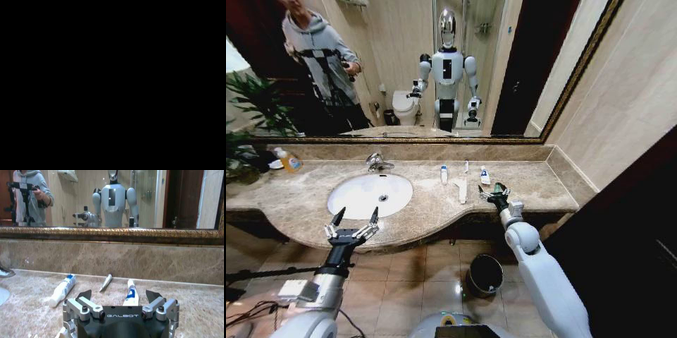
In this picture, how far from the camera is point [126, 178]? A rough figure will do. That's 8 ft.
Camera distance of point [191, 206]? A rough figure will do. Looks like 4 ft.
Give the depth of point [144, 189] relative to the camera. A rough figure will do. I'd estimate 8 ft.
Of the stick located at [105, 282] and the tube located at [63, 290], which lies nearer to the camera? Pretty sure it's the tube.
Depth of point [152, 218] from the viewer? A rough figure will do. 8 ft.
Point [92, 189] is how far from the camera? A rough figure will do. 8 ft or so.
